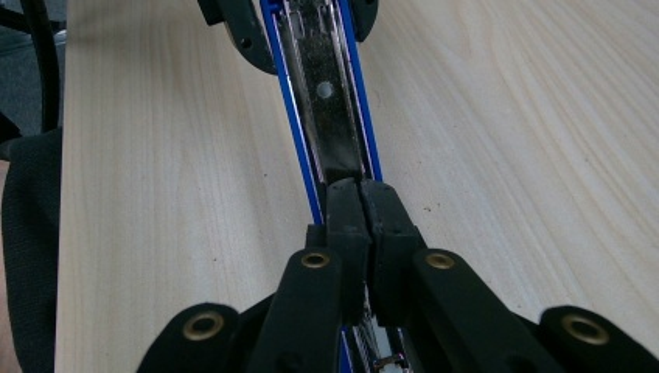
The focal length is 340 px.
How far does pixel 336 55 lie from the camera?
86mm

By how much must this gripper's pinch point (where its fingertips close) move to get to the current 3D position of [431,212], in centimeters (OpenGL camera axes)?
(4.0, -0.4, -5.0)

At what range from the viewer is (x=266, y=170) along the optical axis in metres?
0.17

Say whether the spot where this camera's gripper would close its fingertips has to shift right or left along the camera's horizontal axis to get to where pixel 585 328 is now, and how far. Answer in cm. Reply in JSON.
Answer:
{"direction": "right", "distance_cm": 3.3}

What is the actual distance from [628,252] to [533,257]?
4.2 centimetres

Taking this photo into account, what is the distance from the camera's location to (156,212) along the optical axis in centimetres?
17.0

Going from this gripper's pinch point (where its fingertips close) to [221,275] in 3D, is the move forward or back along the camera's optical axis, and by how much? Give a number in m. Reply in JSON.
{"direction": "forward", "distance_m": 0.043}

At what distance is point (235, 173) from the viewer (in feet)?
0.57

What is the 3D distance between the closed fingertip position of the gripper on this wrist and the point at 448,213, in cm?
6.9

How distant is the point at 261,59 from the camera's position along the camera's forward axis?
0.09m

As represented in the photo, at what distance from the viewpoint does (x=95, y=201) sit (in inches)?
6.86

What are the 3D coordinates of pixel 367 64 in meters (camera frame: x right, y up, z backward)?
(0.023, 0.073, -0.199)

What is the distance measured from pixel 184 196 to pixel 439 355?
0.484ft

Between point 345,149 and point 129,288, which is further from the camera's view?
point 129,288

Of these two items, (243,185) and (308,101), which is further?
(243,185)

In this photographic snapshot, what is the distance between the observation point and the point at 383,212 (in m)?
0.08

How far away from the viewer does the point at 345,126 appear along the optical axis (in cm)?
9.2

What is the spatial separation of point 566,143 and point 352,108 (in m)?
0.14

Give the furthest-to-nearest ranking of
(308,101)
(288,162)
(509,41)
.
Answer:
1. (509,41)
2. (288,162)
3. (308,101)

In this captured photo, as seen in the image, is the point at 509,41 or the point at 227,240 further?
the point at 509,41

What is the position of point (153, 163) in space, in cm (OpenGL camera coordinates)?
(-9.4, 1.3, -18.0)

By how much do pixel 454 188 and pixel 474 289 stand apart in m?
0.11

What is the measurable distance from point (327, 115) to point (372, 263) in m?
0.04

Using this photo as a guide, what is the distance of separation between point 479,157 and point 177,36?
0.20m

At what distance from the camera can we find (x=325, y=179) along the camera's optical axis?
0.10 meters

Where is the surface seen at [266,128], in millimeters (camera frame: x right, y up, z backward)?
(-34, 33, -185)

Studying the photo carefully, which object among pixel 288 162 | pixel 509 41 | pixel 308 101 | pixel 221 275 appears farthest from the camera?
pixel 509 41
